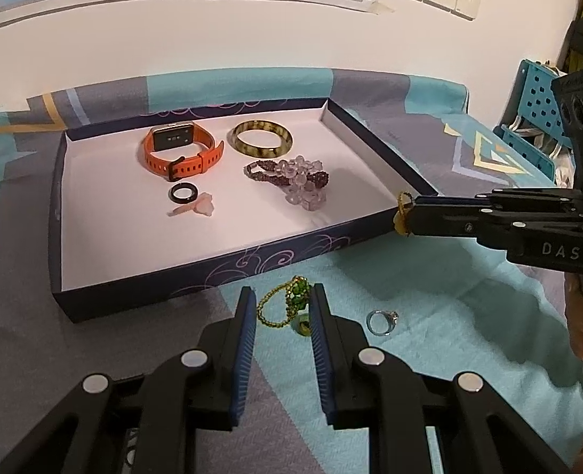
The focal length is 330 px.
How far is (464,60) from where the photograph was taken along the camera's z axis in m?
0.54

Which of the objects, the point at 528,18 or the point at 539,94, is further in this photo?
the point at 539,94

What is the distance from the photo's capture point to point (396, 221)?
0.19 metres

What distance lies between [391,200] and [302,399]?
202mm

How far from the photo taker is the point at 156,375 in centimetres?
7.3

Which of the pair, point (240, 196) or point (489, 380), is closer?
point (489, 380)

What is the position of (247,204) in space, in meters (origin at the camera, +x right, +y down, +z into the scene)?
(-0.035, -0.026, 0.258)

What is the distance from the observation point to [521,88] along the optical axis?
0.70 meters

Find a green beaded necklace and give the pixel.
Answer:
(297, 293)

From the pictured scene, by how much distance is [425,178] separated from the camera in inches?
13.38

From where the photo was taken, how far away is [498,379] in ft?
0.59

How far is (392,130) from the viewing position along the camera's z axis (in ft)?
1.32

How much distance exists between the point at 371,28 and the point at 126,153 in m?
0.39

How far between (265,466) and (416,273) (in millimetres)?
175

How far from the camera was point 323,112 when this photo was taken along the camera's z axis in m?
0.37

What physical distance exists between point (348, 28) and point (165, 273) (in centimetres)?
41.6

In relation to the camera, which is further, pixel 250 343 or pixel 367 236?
pixel 367 236

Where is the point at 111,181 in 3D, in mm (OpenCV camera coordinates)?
(-152, -45, 244)
